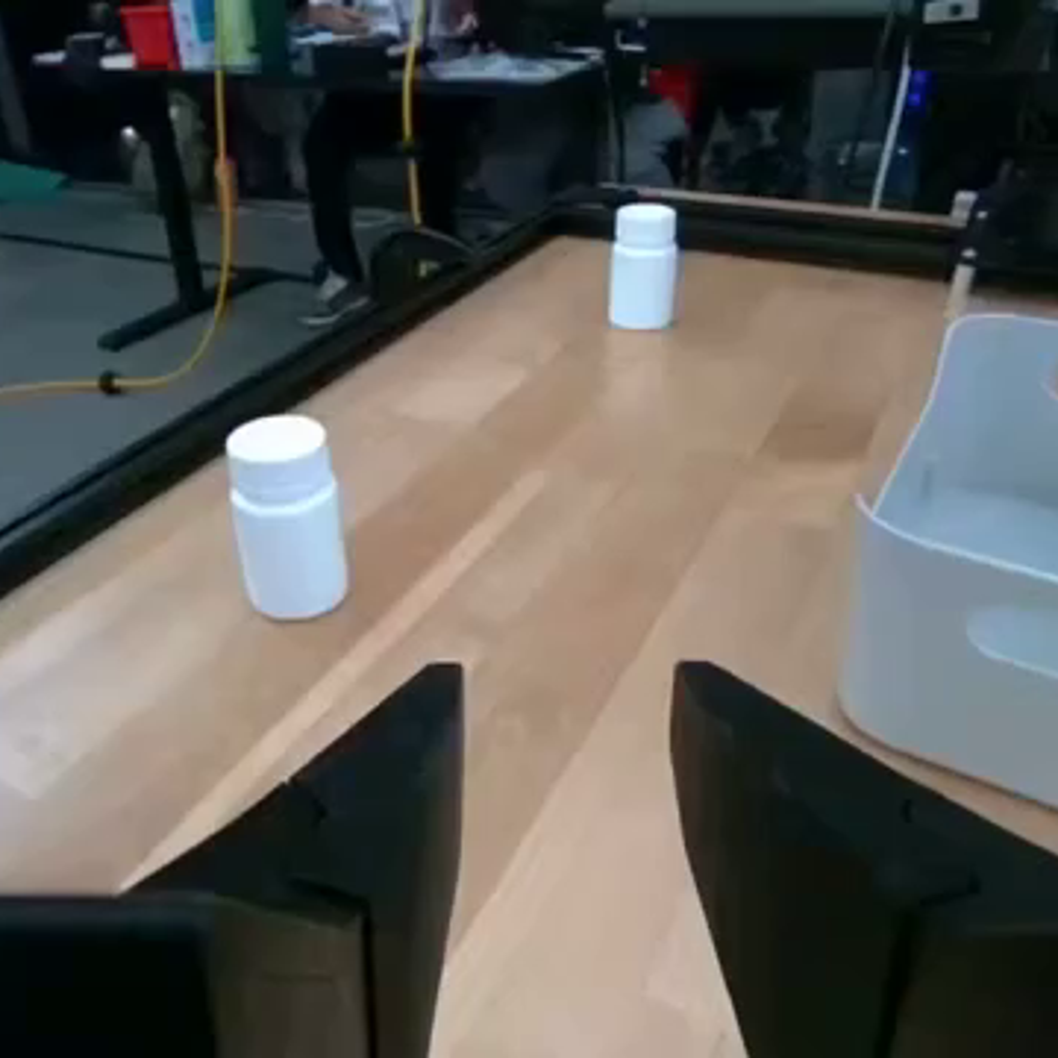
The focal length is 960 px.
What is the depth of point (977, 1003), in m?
0.050
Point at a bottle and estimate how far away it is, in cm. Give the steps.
Location: (283, 489)
Edges: (273, 419), (301, 617)
Span in the image = sqrt((301 - 273)^2 + (617 - 419)^2) = 200 px
True span ≈ 7.6 cm
Distance = focal length * true span / span in the image = 960 * 7.6 / 200 = 36.5 cm
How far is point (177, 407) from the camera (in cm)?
262.2
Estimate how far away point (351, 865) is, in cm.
6.2
